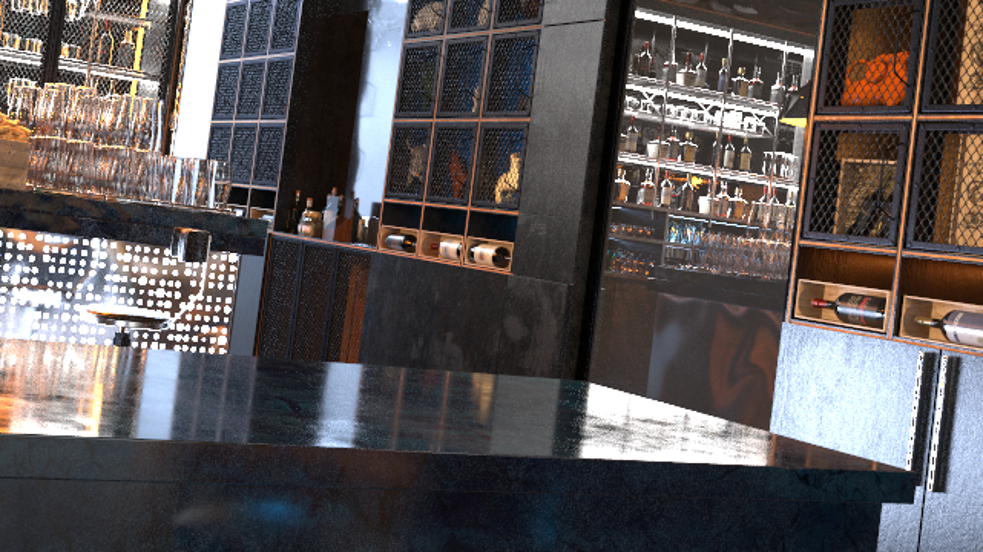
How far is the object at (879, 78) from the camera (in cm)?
459.8
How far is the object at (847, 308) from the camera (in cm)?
455.1
